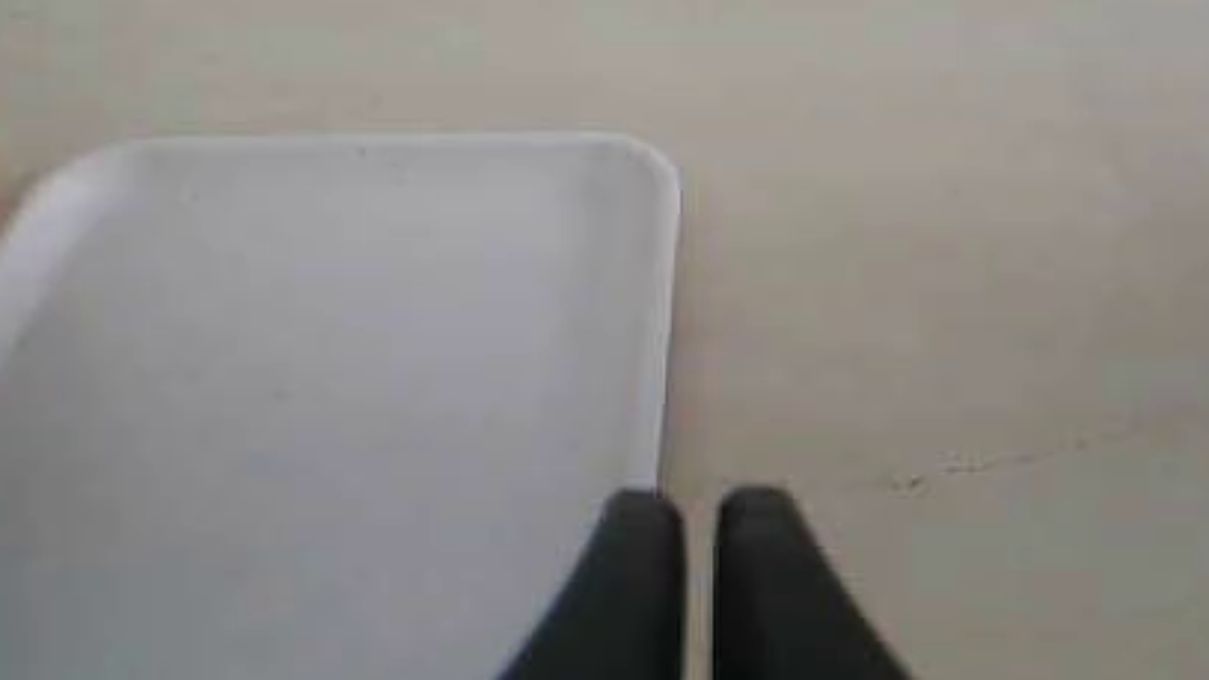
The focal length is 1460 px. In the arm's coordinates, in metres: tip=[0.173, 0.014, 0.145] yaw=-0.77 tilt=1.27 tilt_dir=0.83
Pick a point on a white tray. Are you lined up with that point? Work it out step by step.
White tray: at (280, 443)
Spot straight below the gripper: below the image
Offset right in the image ~ -0.117 m
Offset up in the image ~ 0.174 m
Image right, in the arm's axes = (cos(yaw), sin(yaw)) = (cos(-0.77), sin(-0.77)) = (0.718, -0.696)
Image up, in the arm's axes = (-sin(yaw), cos(yaw)) = (0.696, 0.718)
Move = offset right * image right + offset up * image up = -0.117 * (0.718, -0.696) + 0.174 * (0.696, 0.718) = (0.037, 0.206) m
Goal = tip + move = (0.173, 0.014) + (0.037, 0.206) = (0.210, 0.220) m
Distance to move = sqrt(0.037**2 + 0.206**2) = 0.209 m
Lined up (within 0.02 m)? 0.209 >= 0.02, so no
